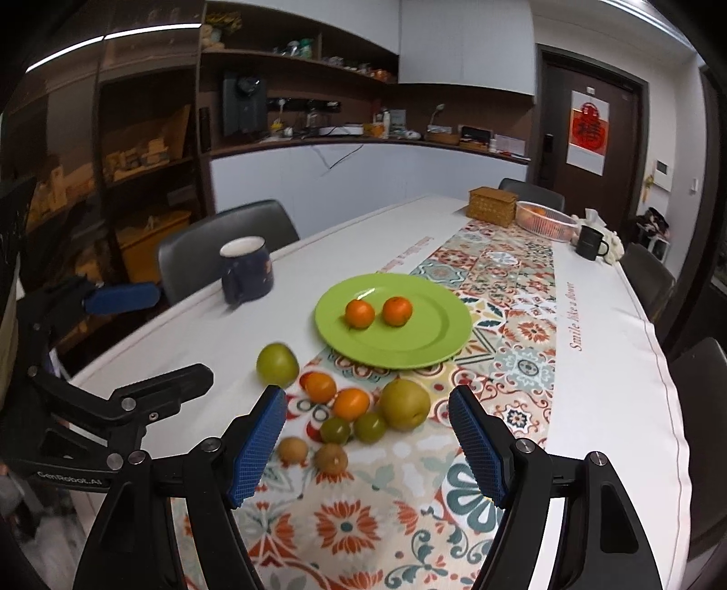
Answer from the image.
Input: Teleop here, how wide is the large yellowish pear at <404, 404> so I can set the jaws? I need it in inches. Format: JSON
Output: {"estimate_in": 1.9}
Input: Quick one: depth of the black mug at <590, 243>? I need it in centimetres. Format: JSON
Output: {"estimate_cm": 65.9}
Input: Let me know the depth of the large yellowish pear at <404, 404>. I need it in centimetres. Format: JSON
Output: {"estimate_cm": 23.5}
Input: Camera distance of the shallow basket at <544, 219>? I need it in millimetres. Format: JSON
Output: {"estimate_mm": 755}
